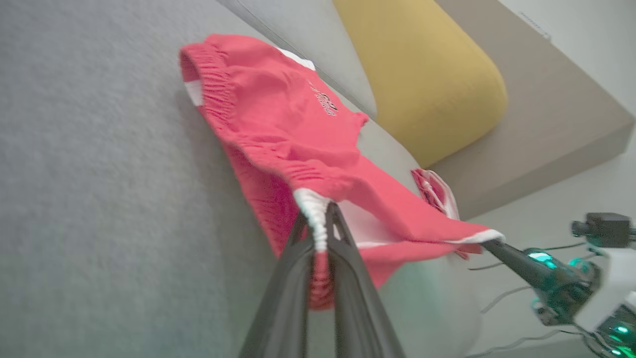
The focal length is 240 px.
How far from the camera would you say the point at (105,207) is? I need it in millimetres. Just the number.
120
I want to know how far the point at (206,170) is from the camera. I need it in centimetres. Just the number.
17.2
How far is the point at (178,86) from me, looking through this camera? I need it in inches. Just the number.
7.4
